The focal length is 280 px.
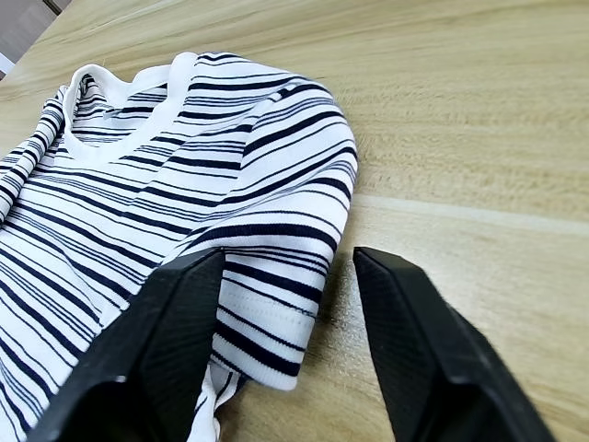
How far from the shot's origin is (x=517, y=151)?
10.5cm

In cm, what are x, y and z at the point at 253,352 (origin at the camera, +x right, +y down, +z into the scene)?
(-1.4, 4.1, 10.0)

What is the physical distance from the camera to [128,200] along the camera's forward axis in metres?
0.18

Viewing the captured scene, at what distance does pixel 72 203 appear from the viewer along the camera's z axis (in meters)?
0.21

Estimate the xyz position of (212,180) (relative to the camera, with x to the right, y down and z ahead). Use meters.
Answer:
(-0.045, -0.031, 0.155)

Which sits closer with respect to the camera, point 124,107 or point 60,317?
point 60,317

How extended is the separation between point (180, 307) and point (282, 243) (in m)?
0.04

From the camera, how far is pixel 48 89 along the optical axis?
0.38 meters

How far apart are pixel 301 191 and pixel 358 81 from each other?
3.19 inches

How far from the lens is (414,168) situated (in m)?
0.12

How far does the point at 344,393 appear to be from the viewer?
9.6 centimetres

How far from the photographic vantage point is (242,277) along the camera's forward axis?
0.11 meters

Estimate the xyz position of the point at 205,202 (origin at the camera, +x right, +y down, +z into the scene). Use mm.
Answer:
(-47, -19, 151)

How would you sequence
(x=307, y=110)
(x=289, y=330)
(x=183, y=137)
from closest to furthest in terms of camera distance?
(x=289, y=330), (x=307, y=110), (x=183, y=137)

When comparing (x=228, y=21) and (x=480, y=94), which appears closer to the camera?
(x=480, y=94)

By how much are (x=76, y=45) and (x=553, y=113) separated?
0.59m

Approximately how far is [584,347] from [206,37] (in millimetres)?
310

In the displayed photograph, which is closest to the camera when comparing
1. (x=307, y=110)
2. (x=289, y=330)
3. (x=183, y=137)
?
(x=289, y=330)

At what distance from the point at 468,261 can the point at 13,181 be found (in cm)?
34.8

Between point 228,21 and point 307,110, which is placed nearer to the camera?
point 307,110

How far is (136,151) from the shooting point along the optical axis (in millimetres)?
201

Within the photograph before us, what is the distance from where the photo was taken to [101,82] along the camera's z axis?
0.25 m

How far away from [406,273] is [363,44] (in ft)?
0.48
